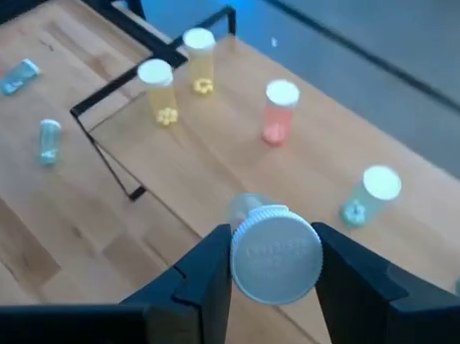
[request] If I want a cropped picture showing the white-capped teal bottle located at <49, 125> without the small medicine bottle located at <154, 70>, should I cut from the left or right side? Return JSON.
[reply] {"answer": "right"}
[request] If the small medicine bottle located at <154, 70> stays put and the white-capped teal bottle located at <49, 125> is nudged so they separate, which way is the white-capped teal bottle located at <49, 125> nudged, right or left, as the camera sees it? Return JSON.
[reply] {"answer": "left"}
